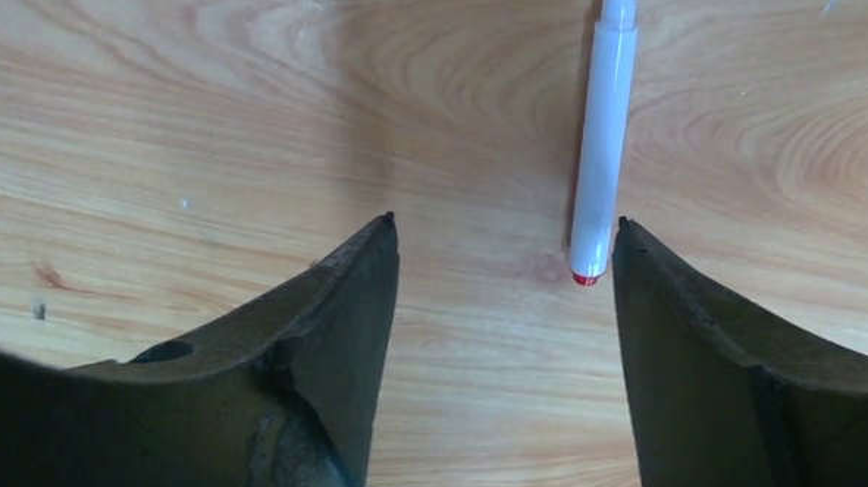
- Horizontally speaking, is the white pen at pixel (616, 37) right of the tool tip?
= Yes
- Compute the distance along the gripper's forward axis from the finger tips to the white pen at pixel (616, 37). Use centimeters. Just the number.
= 2.5
